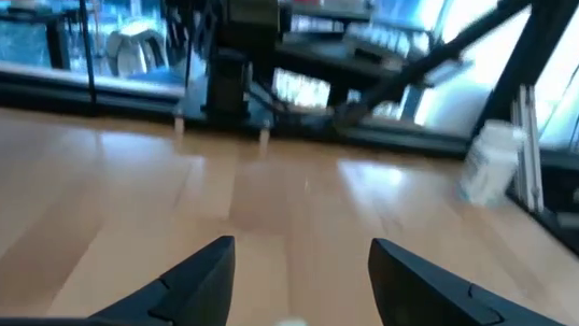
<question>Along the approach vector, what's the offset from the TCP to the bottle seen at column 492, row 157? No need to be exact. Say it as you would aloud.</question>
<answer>Twenty-five centimetres</answer>
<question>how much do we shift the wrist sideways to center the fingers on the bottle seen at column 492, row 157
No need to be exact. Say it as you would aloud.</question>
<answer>Right: twenty-two centimetres</answer>
